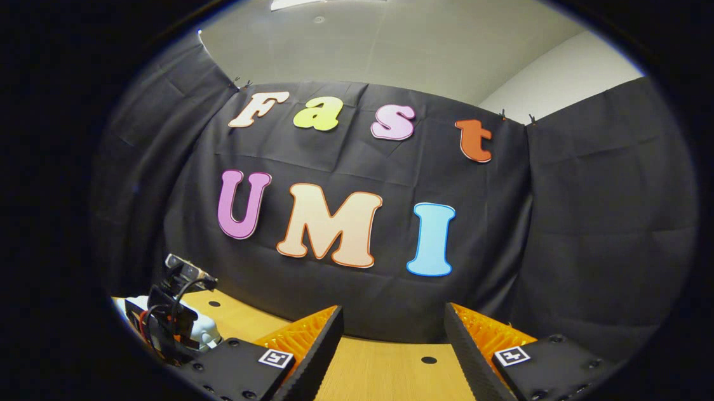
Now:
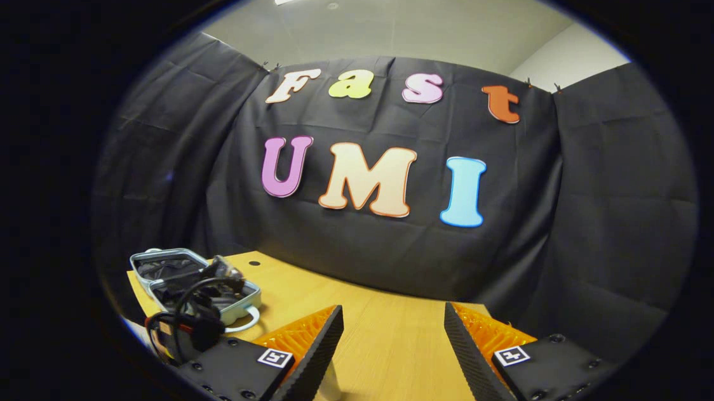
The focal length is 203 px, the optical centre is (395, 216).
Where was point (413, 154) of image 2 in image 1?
[379, 199]
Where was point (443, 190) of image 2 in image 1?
[410, 239]
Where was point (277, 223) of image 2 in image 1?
[235, 264]
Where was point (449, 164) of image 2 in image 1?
[416, 211]
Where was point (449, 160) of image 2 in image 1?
[417, 207]
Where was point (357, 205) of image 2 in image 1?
[318, 254]
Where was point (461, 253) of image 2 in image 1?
[429, 302]
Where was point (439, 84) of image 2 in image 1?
[410, 118]
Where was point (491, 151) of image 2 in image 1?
[461, 194]
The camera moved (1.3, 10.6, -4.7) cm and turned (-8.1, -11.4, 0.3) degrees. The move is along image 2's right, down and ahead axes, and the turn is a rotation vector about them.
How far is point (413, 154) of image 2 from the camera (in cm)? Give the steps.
Same point in image 1: (379, 199)
Lens distortion: too large to triangulate
Depth ≈ 80.5 cm
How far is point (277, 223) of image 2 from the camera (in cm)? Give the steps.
Same point in image 1: (235, 264)
Lens distortion: too large to triangulate
Depth ≈ 81.8 cm
